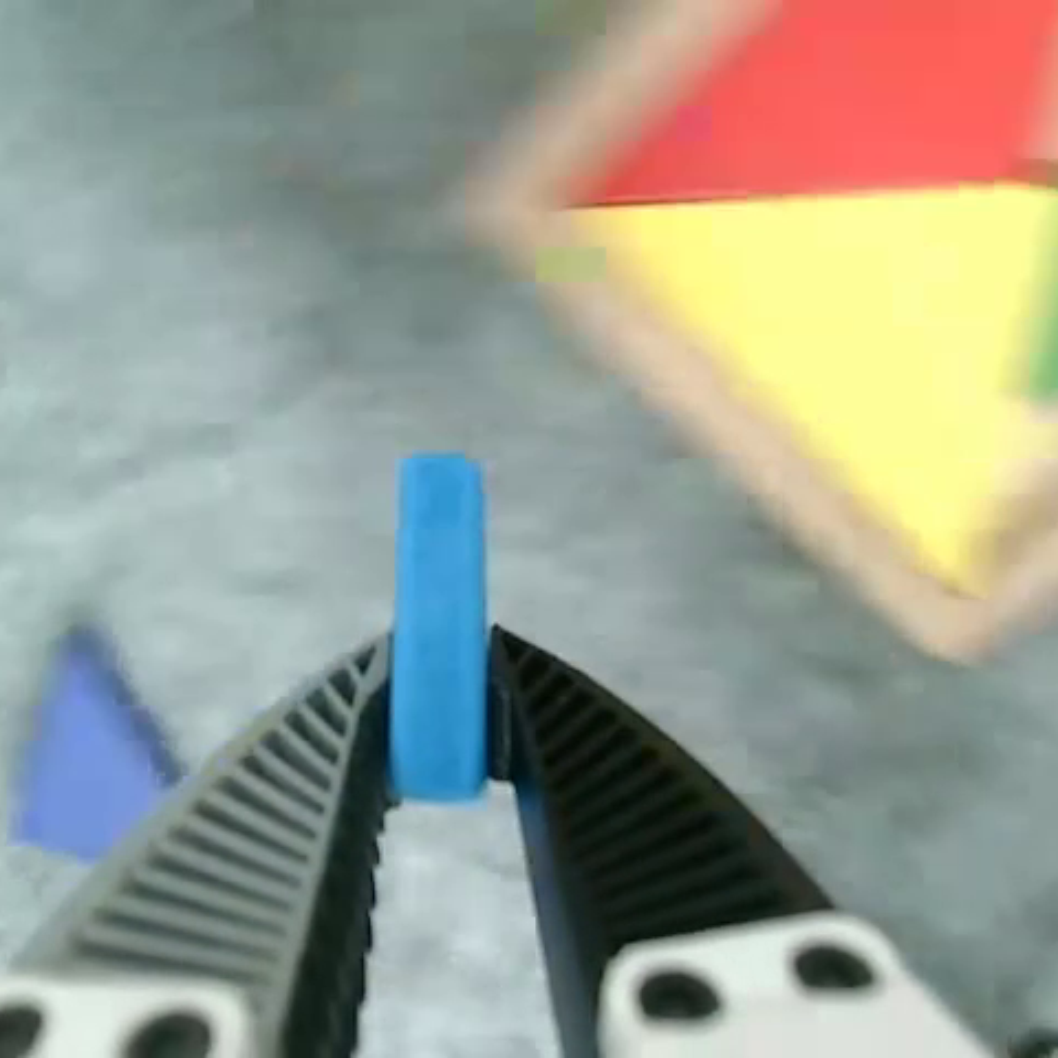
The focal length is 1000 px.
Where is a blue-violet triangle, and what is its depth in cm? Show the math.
Location: (91, 748)
Edge pixels: (31, 727), (182, 768)
Apparent size = sqrt((182 - 31)^2 + (768 - 727)^2) = 156 px
Actual size: about 3.2 cm
Depth = focal length * actual size / apparent size = 1000 * 3.2 / 156 = 20.5 cm
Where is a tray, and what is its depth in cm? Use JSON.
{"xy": [757, 433], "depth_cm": 16.0}
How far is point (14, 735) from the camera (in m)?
0.21
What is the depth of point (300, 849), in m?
0.09
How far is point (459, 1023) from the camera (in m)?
0.24
